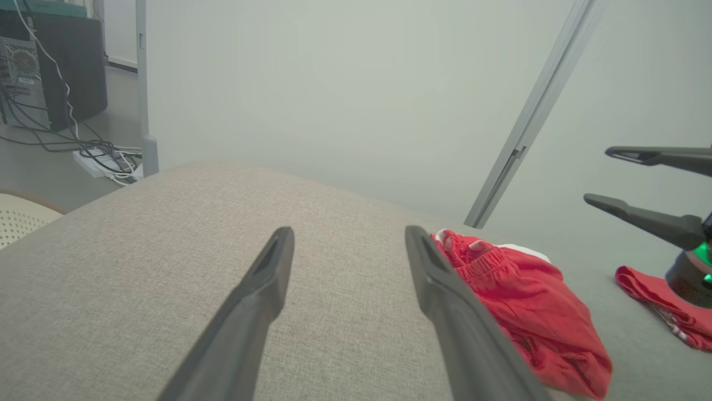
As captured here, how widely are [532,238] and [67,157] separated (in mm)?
1843

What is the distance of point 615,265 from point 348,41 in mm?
995

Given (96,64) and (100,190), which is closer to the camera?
(100,190)

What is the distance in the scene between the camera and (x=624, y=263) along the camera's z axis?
83.0cm

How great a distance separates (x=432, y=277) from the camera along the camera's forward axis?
78 millimetres

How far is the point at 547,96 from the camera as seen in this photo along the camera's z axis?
668 millimetres

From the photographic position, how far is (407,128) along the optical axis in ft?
2.35

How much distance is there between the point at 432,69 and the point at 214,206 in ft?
1.81

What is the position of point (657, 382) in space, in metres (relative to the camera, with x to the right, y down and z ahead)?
(0.312, 0.189, 0.276)

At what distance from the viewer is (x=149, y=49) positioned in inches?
25.45

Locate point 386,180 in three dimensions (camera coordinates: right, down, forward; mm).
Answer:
(85, -54, 787)

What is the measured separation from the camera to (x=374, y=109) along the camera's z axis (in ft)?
2.29

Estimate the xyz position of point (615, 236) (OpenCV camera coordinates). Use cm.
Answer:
(74.7, 10.3, 79.7)

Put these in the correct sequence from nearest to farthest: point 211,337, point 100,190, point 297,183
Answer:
1. point 211,337
2. point 297,183
3. point 100,190

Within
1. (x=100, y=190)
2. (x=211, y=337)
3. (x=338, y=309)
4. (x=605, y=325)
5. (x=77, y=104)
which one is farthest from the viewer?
(x=77, y=104)

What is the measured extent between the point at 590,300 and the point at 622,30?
1.995 feet

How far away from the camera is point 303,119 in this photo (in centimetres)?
72.0

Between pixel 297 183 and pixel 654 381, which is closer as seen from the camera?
pixel 654 381

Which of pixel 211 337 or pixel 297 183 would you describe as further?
pixel 297 183

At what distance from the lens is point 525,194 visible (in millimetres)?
782

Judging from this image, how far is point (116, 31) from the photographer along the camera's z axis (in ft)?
7.36

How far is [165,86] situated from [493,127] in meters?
0.82

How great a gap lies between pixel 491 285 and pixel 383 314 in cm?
10.0
